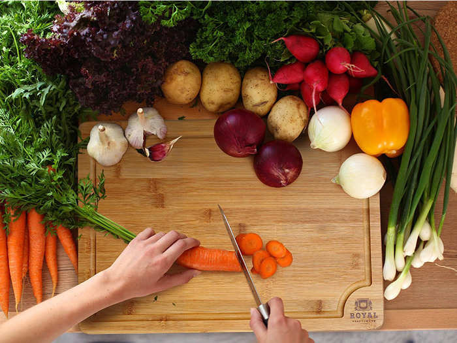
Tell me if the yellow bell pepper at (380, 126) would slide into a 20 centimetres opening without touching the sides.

Yes.

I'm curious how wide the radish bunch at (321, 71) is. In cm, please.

Approx. 13.0 centimetres.

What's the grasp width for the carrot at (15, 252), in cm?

Approx. 2.1 centimetres.

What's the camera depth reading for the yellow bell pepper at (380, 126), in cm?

Approx. 89.8 centimetres.

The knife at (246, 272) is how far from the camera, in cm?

Approx. 87.4 centimetres.

